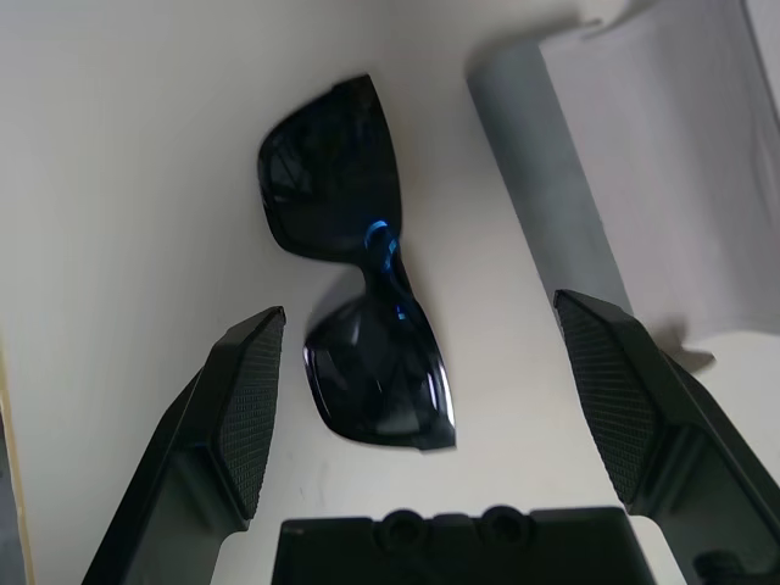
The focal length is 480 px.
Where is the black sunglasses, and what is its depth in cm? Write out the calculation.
Location: (366, 269)
Edges: (310, 101), (391, 446)
Size in pixels = √((391 - 310)² + (446 - 101)²) = 354 px
True size ≈ 13.5 cm
Distance from the camera = focal length · true size / size in pixels = 480 · 13.5 / 354 = 18.3 cm
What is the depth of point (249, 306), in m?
0.186
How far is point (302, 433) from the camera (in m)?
0.191
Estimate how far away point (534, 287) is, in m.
0.211
